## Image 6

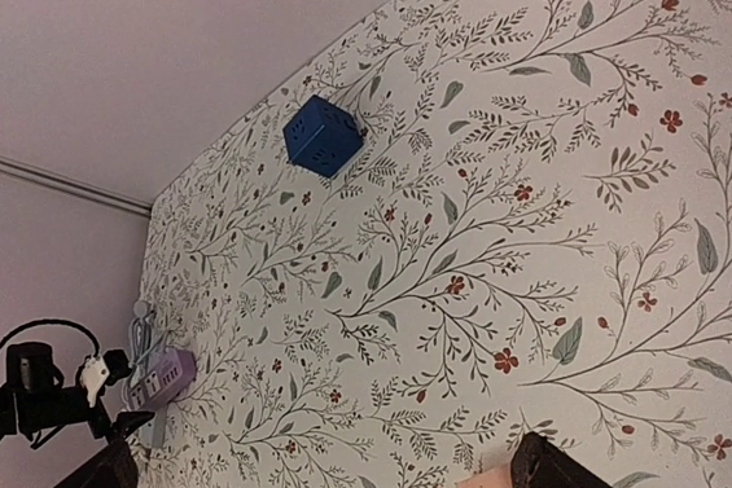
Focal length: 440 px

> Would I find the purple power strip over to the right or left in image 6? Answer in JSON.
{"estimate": "left"}
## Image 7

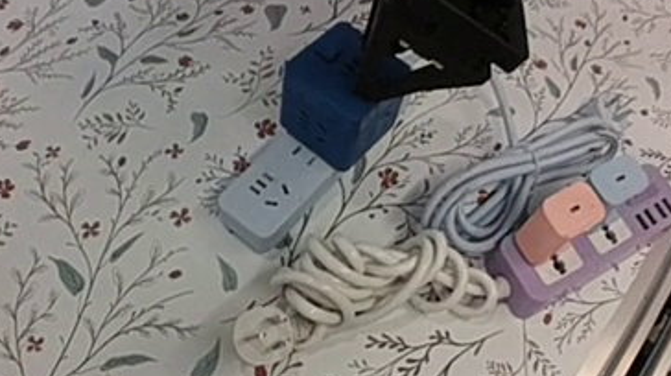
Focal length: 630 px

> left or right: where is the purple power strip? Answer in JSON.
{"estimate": "right"}
